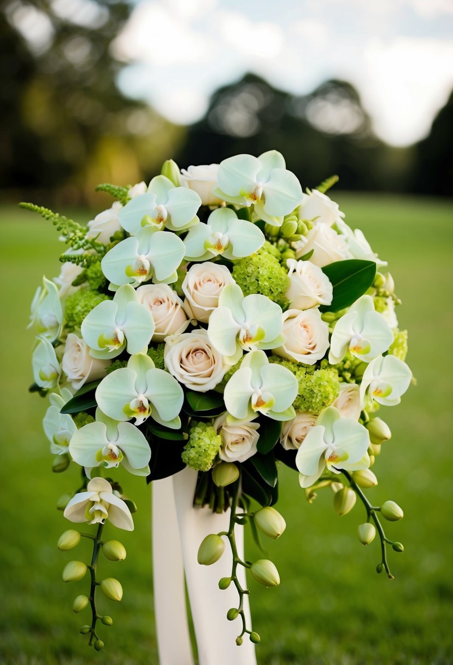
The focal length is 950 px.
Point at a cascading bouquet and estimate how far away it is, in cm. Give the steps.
Position in the image: (216, 354)
Opposite edges: (101, 646), (272, 151)
Size in the image = √((272 - 101)² + (646 - 151)²) = 524 px
Actual size ≈ 50.4 cm
Distance = focal length · actual size / size in the image = 950 · 50.4 / 524 = 91.4 cm
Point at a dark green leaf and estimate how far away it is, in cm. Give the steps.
Position in the image: (348, 281)
Opposite edges: (323, 311), (366, 261)
Size in the image = √((366 - 323)² + (311 - 261)²) = 66 px
Actual size ≈ 6.7 cm
Distance = focal length · actual size / size in the image = 950 · 6.7 / 66 = 96.4 cm
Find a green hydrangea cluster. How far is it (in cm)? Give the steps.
Position in the image: (312, 384)
Opposite edges: (271, 355), (333, 401)
Size in the image = √((333 - 271)² + (401 - 355)²) = 77 px
Actual size ≈ 7.3 cm
Distance = focal length · actual size / size in the image = 950 · 7.3 / 77 = 90.1 cm
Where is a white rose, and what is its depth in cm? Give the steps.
Position in the image: (194, 360)
Opposite edges: (167, 337), (219, 382)
Size in the image = √((219 - 167)² + (382 - 337)²) = 69 px
Actual size ≈ 6.4 cm
Distance = focal length · actual size / size in the image = 950 · 6.4 / 69 = 88.1 cm
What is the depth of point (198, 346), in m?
0.886
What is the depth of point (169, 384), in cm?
86.4
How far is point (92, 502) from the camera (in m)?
0.894
